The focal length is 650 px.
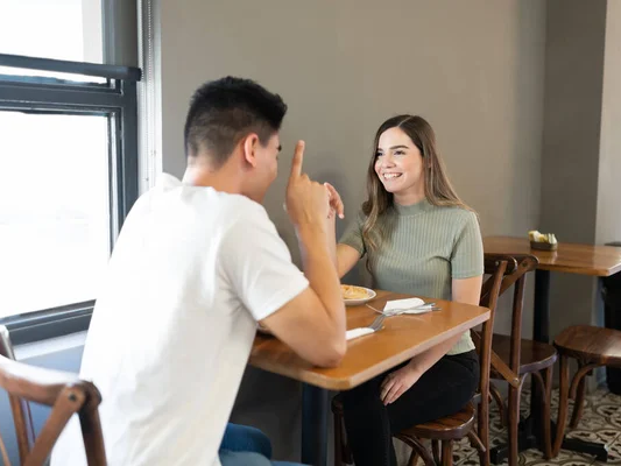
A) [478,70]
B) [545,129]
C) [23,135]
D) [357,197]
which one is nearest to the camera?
[23,135]

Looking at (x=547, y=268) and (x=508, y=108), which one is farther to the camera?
(x=508, y=108)

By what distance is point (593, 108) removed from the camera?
3.84 m

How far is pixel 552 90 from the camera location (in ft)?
13.1

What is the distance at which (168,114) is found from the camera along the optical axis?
6.16 feet

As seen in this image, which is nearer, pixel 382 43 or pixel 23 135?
pixel 23 135

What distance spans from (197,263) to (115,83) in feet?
2.98

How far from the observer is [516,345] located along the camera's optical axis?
2566 millimetres

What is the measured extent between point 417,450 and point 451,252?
0.65m

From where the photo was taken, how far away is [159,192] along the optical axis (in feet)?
4.52

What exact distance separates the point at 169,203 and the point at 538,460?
2.42 metres

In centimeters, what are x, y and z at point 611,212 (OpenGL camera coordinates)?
(186, 13, -403)

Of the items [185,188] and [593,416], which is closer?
[185,188]

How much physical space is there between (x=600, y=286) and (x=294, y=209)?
3.02 meters

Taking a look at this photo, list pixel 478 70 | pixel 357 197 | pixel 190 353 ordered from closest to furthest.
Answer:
1. pixel 190 353
2. pixel 357 197
3. pixel 478 70

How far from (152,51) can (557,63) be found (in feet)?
9.55

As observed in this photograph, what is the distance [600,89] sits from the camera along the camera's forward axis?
3.81 metres

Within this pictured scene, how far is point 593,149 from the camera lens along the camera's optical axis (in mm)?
3847

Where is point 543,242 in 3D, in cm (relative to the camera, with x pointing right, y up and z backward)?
(109, -5, -305)

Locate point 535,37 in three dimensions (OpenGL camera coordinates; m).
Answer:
(1.34, 1.16, -3.89)

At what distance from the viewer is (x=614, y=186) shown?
405 cm

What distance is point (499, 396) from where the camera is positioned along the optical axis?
2914 millimetres

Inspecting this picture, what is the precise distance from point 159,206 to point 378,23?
1.70m
